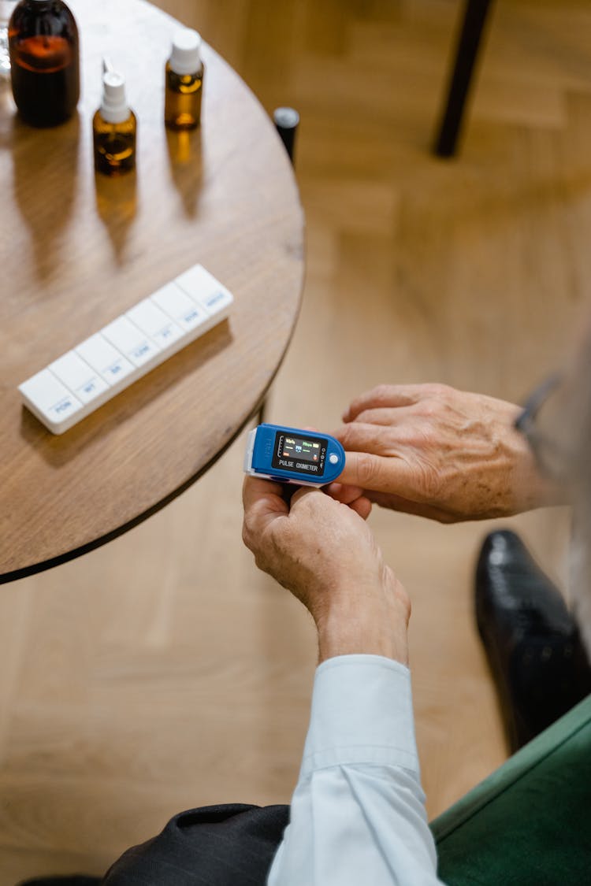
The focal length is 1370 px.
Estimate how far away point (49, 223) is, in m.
0.93
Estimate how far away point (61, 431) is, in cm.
86.4
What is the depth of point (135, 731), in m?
1.17
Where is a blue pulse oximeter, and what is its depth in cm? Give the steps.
Position in the image: (293, 455)
Edges: (247, 448), (343, 463)
Size in pixels = sqrt((343 - 247)**2 + (463 - 448)**2) = 97 px
True size ~ 6.3 cm
Distance from the camera = focal length * true size / size in pixels = 1370 * 6.3 / 97 = 89.0 cm
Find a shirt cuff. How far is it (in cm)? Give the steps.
Position in the image: (361, 715)
Edges: (343, 765), (381, 657)
Size in pixels = sqrt((381 - 343)**2 + (765 - 657)**2) = 114 px
True size ~ 6.7 cm
Distance from the camera = focal length * true size / size in pixels = 1370 * 6.7 / 114 = 80.5 cm
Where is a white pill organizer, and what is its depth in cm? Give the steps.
Position in the image: (127, 350)
Edges: (33, 413), (221, 284)
Size in pixels = sqrt((221 - 33)**2 + (413 - 284)**2) = 228 px
True size ~ 14.7 cm
Distance from the camera = focal length * true size / size in pixels = 1370 * 14.7 / 228 = 88.3 cm
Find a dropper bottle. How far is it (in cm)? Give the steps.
Position in the image: (114, 128)
Edges: (109, 65), (114, 175)
Size in pixels = sqrt((114 - 109)**2 + (175 - 65)**2) = 110 px
True size ~ 7.4 cm
Distance from the camera = focal length * true size / size in pixels = 1370 * 7.4 / 110 = 92.2 cm
